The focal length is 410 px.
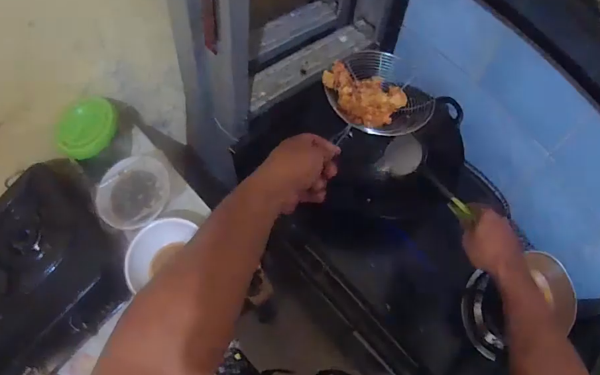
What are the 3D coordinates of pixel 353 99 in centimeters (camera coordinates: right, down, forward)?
(7.9, -13.2, 60.0)

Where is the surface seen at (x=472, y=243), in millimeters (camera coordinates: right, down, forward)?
(226, 66, 501)

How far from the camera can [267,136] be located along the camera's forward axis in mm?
801

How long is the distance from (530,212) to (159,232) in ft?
2.515

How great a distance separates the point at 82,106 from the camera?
75.7 cm

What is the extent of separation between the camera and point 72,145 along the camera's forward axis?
751 millimetres

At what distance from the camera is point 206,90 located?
78.0cm

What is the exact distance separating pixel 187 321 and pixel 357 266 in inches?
22.22

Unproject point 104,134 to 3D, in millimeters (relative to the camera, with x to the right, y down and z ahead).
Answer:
(-384, -119, 751)

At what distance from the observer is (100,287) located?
661 mm

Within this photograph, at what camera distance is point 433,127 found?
2.506ft

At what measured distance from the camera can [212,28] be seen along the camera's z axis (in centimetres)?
59.4

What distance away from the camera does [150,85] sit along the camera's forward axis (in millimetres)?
918

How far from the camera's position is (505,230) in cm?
48.0
